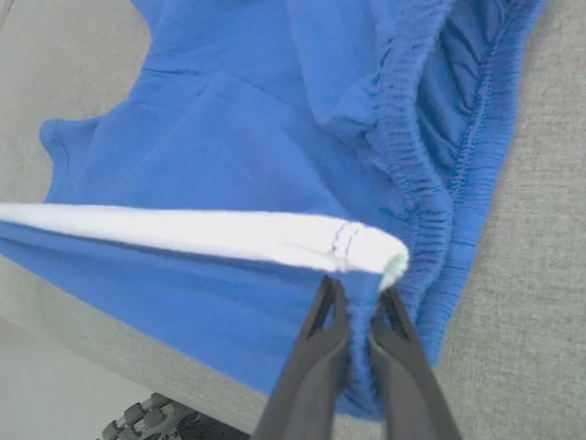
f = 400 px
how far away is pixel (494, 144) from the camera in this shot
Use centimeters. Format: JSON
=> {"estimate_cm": 13.4}
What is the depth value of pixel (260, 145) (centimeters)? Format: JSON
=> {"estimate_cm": 19.1}
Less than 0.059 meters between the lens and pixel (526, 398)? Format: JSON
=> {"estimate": false}
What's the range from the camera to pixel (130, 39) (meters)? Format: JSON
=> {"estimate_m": 0.307}
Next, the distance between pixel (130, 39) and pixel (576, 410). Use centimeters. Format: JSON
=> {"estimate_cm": 34.0}
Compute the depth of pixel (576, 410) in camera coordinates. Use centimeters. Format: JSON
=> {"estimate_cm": 10.9}
